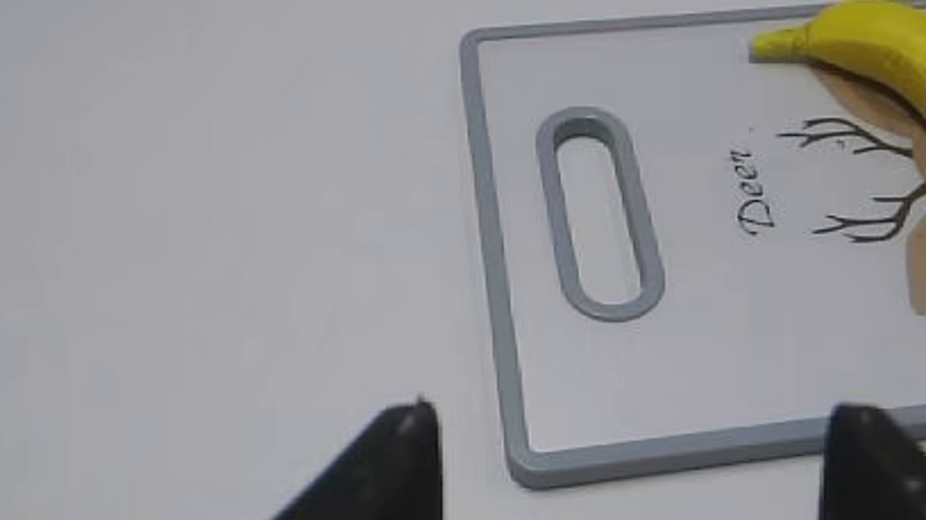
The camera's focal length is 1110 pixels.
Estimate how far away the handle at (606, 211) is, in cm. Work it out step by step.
Actual span: about 4.0 cm
Endpoints: (550, 225), (645, 202)
Span in pixels = sqrt((645 - 550)^2 + (225 - 202)^2) = 98 px
Distance = focal length * actual span / span in pixels = 1110 * 4.0 / 98 = 45.3 cm
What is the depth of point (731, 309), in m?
0.41
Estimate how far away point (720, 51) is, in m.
0.51
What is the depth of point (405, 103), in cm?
48.6
